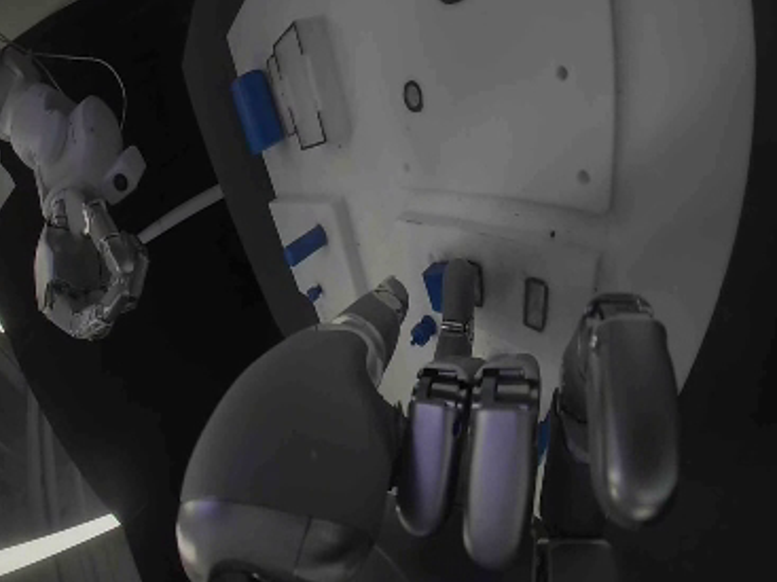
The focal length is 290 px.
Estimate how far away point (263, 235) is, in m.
0.431
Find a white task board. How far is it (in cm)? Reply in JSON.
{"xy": [509, 32], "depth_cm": 7.4}
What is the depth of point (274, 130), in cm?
21.6
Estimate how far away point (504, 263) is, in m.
0.127
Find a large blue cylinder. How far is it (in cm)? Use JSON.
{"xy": [255, 102], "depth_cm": 19.8}
